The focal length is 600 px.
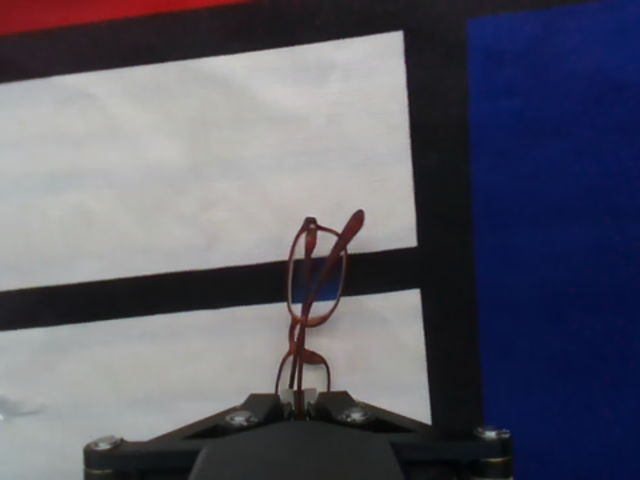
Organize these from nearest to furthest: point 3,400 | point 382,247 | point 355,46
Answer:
1. point 355,46
2. point 382,247
3. point 3,400

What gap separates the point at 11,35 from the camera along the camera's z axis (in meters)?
0.26

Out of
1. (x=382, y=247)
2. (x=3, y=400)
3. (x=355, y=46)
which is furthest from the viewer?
(x=3, y=400)

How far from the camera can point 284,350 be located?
0.30m

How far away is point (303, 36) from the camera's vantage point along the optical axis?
261 mm

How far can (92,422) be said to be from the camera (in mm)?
314

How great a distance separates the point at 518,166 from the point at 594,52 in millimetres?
56

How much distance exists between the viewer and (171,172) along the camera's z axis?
0.913ft

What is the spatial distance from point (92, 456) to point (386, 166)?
0.19 metres

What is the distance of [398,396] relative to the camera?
0.31 metres

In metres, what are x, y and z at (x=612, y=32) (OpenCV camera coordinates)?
(0.124, -0.088, 0.258)

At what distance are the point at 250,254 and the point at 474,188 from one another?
109 mm

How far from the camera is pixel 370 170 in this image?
276mm

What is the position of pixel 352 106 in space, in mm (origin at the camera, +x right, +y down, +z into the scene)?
(15, -60, 269)

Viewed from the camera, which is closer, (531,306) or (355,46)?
(355,46)

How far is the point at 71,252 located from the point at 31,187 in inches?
1.40

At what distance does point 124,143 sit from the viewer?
275mm

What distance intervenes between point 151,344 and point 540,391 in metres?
0.20

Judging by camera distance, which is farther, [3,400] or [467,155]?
[3,400]

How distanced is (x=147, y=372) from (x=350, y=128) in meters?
0.16

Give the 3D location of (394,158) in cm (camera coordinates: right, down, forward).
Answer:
(3.4, -3.7, 27.4)

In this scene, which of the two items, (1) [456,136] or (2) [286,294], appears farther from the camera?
(2) [286,294]

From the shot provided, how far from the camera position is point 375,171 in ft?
0.91
